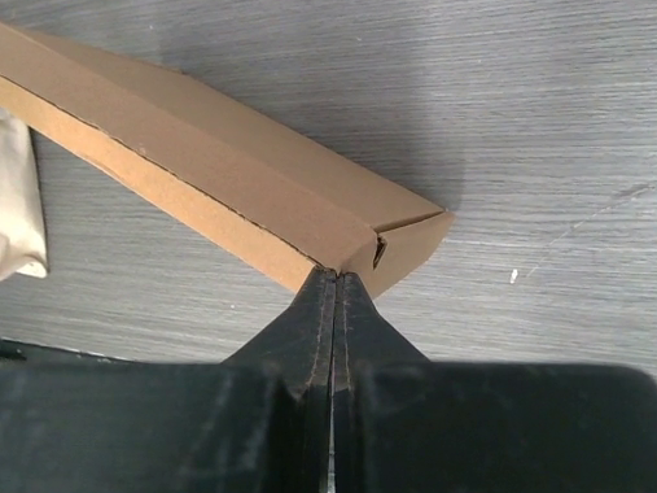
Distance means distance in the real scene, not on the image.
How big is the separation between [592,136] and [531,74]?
0.04 meters

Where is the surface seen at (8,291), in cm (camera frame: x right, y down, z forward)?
(-27.9, 3.9, 45.0)

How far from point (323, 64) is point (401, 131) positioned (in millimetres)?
62

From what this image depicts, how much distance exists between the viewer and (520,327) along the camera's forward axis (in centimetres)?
29.7

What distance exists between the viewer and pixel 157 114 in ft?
0.67

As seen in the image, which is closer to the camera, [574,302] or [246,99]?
[574,302]

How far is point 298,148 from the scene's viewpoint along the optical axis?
260 mm

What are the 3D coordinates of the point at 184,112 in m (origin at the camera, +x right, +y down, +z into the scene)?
(-0.063, -0.059, 0.220)

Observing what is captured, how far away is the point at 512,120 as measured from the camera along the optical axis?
0.880ft

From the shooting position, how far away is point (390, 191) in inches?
10.19

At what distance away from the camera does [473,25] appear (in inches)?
10.35

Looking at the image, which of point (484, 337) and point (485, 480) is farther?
point (484, 337)

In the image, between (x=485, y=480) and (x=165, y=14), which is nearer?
(x=485, y=480)

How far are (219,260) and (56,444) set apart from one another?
1.096ft

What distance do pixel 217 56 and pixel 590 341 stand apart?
28.4cm

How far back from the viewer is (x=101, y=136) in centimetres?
19.4

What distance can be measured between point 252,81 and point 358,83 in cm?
7.1

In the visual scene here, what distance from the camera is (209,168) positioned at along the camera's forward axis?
7.32 inches

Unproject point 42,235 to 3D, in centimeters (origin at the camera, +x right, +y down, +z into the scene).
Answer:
(-23.0, -0.9, 41.3)

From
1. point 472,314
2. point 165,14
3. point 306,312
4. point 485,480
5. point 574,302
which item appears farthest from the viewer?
point 165,14

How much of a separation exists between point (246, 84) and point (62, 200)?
18.9 centimetres

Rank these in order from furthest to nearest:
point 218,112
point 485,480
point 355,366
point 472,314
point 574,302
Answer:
point 472,314 > point 574,302 > point 218,112 > point 355,366 > point 485,480

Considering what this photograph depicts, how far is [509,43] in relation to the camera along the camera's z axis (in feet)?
0.85
